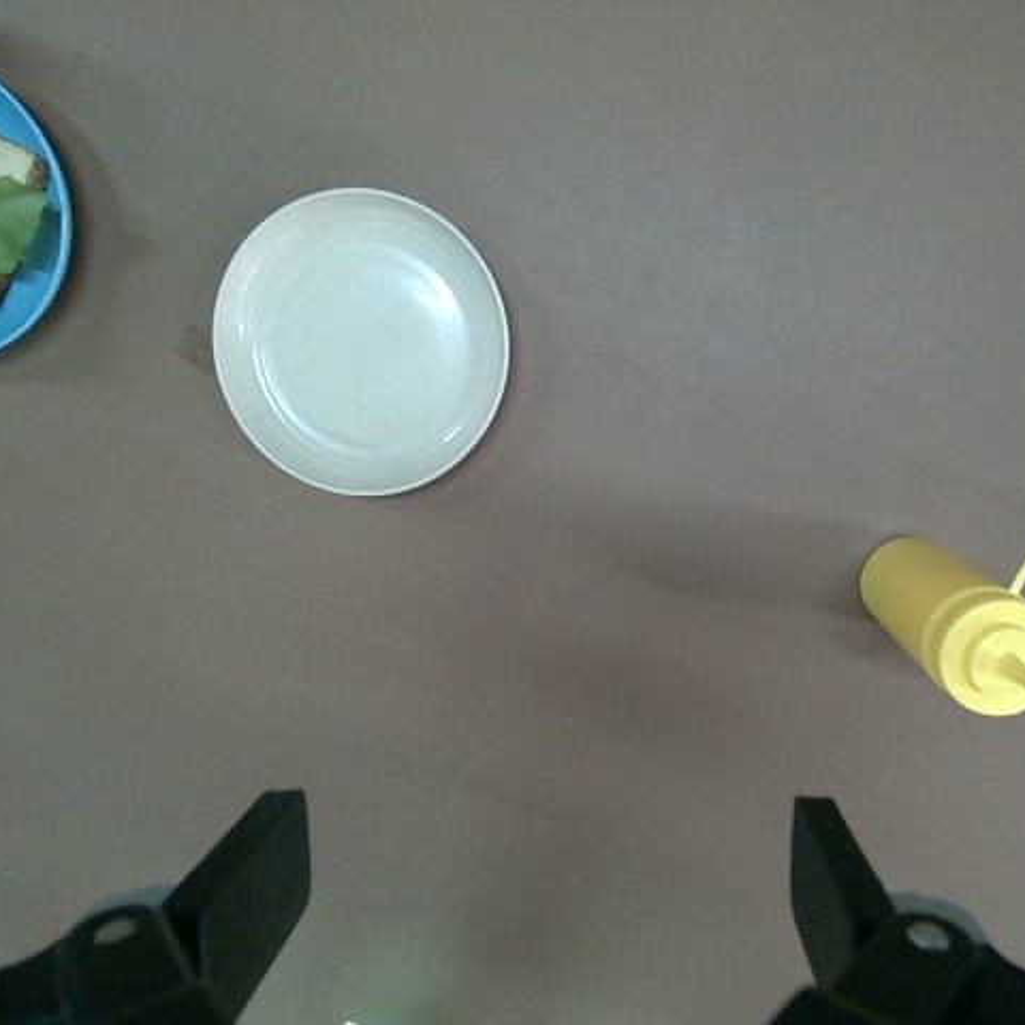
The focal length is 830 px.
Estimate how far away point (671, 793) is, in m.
0.608
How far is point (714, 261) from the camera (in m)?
0.545
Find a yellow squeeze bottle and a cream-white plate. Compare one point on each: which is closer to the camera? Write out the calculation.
Yellow squeeze bottle: at (983, 641), depth ≈ 40.3 cm
Cream-white plate: at (361, 347), depth ≈ 56.1 cm
Depths: 40.3 < 56.1
Closer to the camera: yellow squeeze bottle
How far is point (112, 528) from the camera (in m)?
0.598
